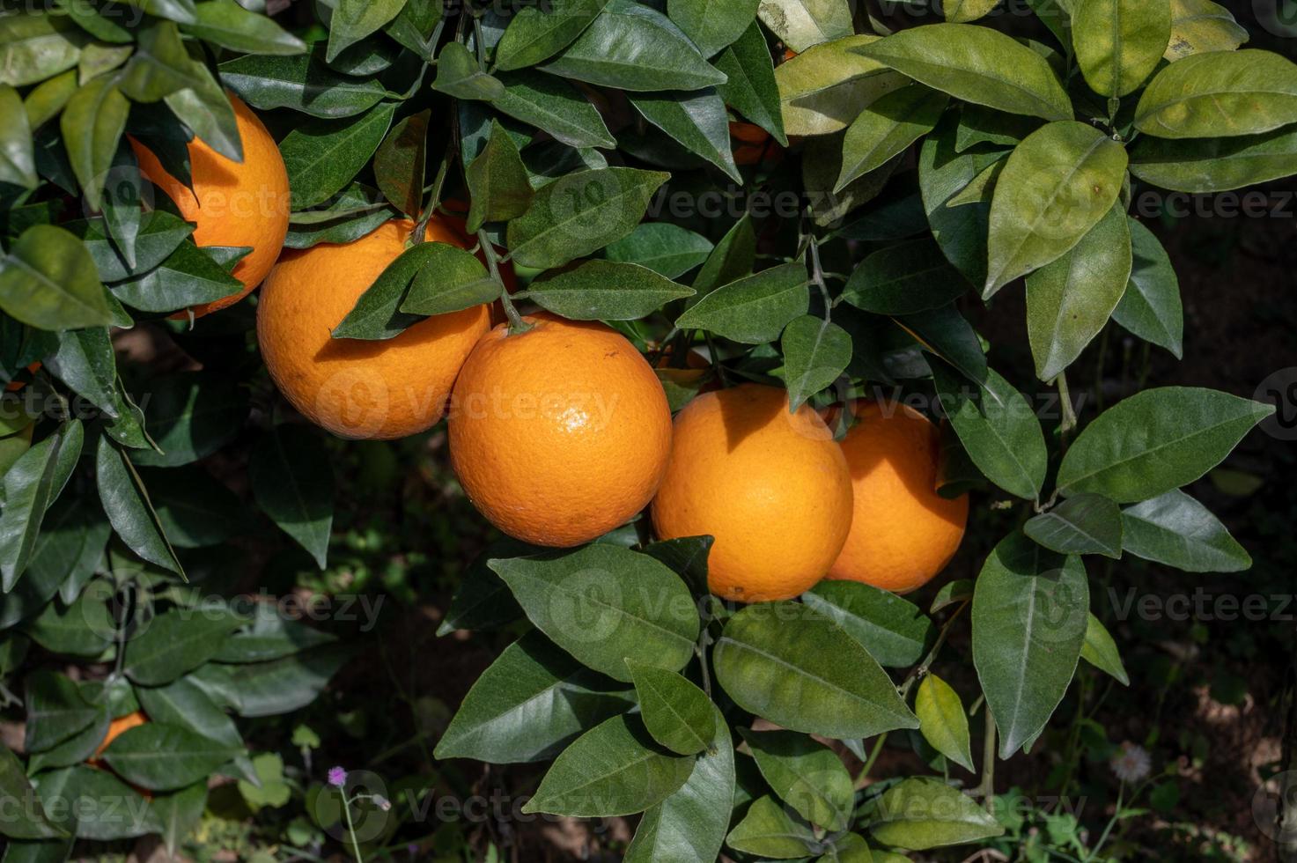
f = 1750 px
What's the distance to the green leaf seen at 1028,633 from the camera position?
Relative to the camera, the green leaf seen at 1028,633 sits at a depth of 60.7cm.
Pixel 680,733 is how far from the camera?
Pixel 680,733 sits 60.0cm from the camera.
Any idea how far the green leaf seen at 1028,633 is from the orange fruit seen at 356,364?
A straight line from the green leaf seen at 1028,633 to the orange fruit seen at 356,364 would be 24.8cm long.
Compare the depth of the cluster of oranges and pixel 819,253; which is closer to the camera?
Comparing the cluster of oranges with pixel 819,253, the nearer to the camera is the cluster of oranges.
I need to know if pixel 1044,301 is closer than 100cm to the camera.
yes
